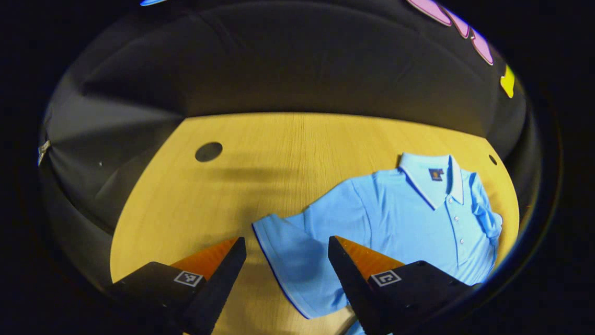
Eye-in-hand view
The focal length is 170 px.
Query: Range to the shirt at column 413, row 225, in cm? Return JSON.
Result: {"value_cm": 17.2}
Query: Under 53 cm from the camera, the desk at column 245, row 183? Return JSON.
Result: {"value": true}
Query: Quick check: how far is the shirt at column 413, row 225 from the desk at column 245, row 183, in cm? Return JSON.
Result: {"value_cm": 24.2}
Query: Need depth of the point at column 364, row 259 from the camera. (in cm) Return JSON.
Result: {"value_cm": 9.5}
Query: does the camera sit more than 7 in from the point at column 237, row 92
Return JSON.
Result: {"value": true}
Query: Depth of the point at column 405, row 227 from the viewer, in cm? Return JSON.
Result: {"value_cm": 17.2}
